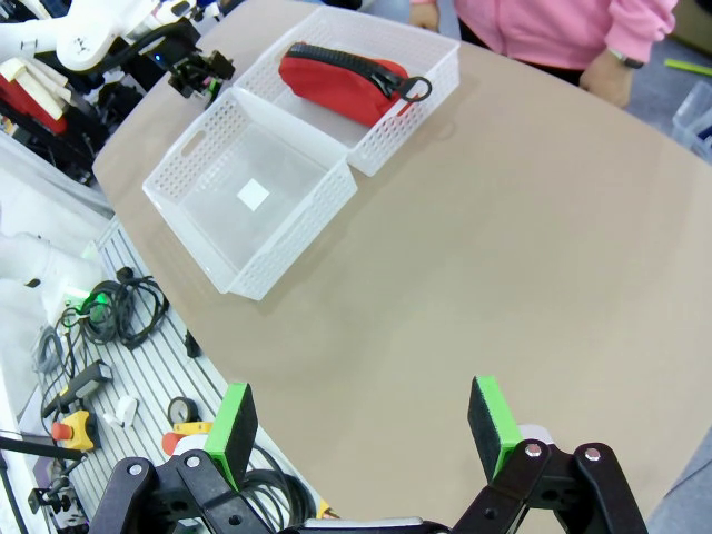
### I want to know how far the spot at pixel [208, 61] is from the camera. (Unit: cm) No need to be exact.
59

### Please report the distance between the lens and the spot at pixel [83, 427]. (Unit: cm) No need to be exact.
67

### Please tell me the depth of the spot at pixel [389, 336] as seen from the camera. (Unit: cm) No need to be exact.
43

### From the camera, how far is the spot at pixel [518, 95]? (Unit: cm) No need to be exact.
48

